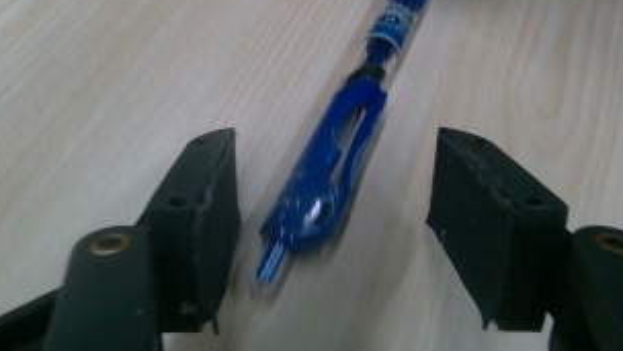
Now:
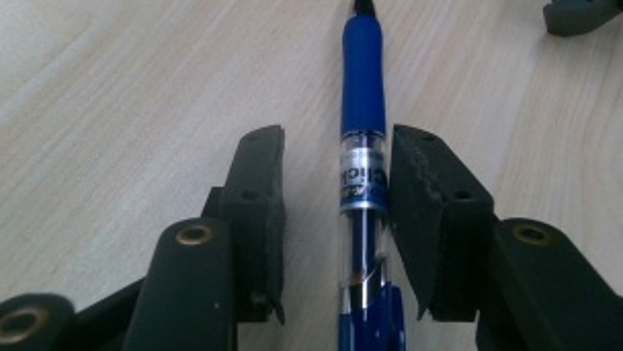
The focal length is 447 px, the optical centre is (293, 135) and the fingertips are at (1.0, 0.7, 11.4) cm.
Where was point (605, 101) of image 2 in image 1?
[525, 43]
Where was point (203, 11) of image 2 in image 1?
out of view
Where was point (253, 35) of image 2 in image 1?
out of view
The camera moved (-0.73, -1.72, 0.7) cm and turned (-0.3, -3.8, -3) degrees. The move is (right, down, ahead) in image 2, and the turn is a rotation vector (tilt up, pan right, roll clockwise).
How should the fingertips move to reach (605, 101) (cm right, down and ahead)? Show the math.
Same point in image 1: (525, 43)
Lens distortion: small
Without the rotation = (525, 43) rotated by (0.3, 3.8, 3) degrees = (569, 51)
Shift in y = 51 - 101 = -50 px
Pixels from centre = 51 - 135 = -84 px
Depth = (focal length · move down - pixels from centre · move ahead) / shift = (447 · (-1.72) - (-84) · 0.7) / (-50) = (-768.84 - (-58.8)) / (-50) = -710.04 / (-50) = 14.2 cm
Right of the camera = (x - centre x) · depth / focal length = (605 - 293) · 14.2 / 447 = 9.9 cm
Down from the camera = (y - centre y) · depth / focal length = (101 - 135) · 14.2 / 447 = -1.1 cm
From the fingertips = (right, down, depth) - fingertips = (9.9, -1.1, 14.2) - (1.0, 0.7, 11.4) = (8.9, -1.8, 2.8) cm
Between the fingers? no
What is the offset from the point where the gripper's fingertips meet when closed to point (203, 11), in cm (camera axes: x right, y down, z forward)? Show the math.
Same point in image 1: out of view, so can't triangulate
Depth by eye ≈ 13.9 cm
Right of the camera = (x - centre x) · depth / focal length = (203 - 293) · 13.9 / 447 = -2.8 cm
Down from the camera = (y - centre y) · depth / focal length = (11 - 135) · 13.9 / 447 = -3.9 cm
From the fingertips = (right, down, depth) - fingertips = (-2.8, -3.9, 13.9) - (1.0, 0.7, 11.4) = (-3.8, -4.6, 2.5) cm
Between the fingers? no
